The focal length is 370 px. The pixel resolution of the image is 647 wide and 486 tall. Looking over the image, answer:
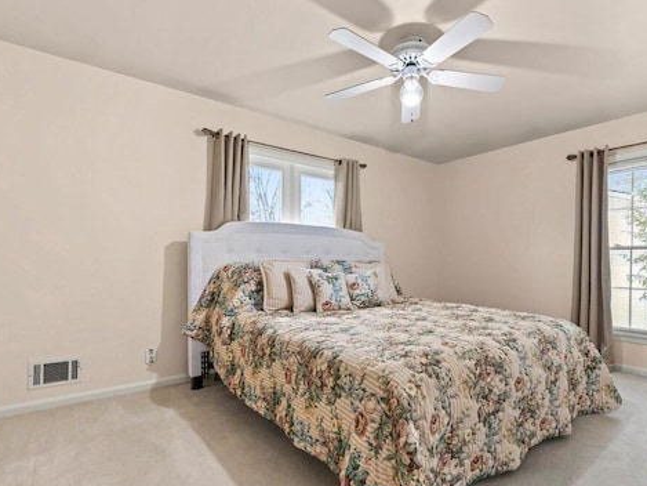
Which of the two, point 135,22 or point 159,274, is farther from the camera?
point 159,274

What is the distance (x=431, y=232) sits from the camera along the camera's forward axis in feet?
16.7

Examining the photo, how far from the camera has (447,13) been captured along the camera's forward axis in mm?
2067

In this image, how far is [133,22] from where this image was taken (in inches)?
94.2

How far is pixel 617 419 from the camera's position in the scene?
2225 mm

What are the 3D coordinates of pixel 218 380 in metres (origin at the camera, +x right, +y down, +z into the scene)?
(-0.90, 1.21, 3.24)

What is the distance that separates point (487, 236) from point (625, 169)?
156cm

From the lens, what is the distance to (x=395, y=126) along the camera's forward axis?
12.7 ft

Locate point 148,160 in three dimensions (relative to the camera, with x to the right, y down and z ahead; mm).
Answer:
(-1393, -651, 3143)

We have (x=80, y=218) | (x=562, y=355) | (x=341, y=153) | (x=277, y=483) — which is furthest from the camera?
(x=341, y=153)

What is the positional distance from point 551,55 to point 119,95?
3169 mm

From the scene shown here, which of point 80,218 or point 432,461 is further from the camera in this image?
point 80,218

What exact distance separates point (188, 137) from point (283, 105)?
879 mm

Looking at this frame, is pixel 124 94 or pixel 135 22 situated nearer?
pixel 135 22

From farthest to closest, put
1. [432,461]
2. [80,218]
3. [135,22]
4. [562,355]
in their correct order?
1. [80,218]
2. [135,22]
3. [562,355]
4. [432,461]

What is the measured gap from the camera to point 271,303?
9.21 ft

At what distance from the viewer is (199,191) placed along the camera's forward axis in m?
3.35

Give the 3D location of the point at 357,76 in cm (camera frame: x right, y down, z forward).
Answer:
(28, -126, 286)

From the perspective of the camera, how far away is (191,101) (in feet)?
11.0

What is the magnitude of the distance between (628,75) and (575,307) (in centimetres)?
214

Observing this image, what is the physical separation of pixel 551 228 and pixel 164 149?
3.94 m

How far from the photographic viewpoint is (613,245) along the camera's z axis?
346 centimetres

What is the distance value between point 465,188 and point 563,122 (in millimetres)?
1443
